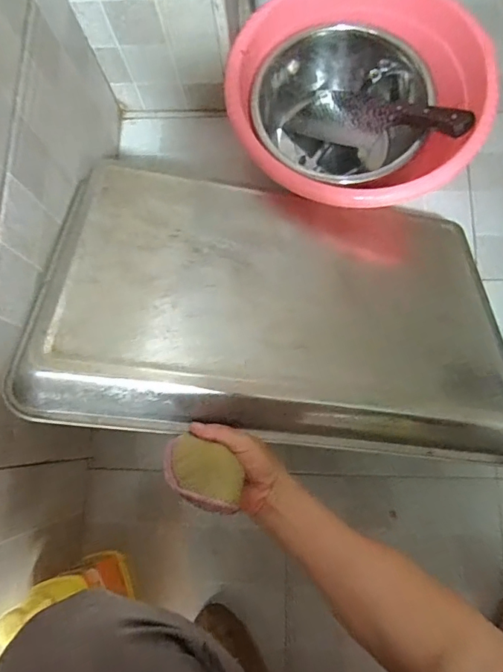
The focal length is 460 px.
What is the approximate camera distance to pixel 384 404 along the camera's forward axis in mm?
485

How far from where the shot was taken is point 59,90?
58.6cm

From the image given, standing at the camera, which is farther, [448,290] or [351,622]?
[448,290]

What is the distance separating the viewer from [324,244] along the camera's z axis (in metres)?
0.593

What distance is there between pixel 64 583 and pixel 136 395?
0.757 feet

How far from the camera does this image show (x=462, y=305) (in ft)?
1.884

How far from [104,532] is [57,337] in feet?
1.158

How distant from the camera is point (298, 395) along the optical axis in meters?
0.474

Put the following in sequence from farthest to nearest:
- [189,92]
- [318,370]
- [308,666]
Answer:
[189,92], [308,666], [318,370]

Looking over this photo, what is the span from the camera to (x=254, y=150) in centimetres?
63.9

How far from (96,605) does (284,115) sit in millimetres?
736

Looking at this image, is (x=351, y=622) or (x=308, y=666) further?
(x=308, y=666)

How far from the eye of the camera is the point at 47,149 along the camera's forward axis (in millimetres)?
560

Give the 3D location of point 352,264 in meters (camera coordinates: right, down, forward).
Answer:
(0.125, -0.088, 0.574)

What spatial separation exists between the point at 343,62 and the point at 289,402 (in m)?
0.587

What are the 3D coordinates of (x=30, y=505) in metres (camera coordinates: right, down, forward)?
(-0.260, 0.199, 0.544)

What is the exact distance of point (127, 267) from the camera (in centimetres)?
51.9

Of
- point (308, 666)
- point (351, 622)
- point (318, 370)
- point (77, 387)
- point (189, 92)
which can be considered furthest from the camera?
point (189, 92)

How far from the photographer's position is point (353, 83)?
0.746m

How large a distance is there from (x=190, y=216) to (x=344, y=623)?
18.39 inches

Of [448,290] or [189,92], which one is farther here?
[189,92]

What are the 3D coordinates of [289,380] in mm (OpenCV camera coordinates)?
(39, 46, 477)

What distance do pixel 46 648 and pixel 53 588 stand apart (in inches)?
7.17
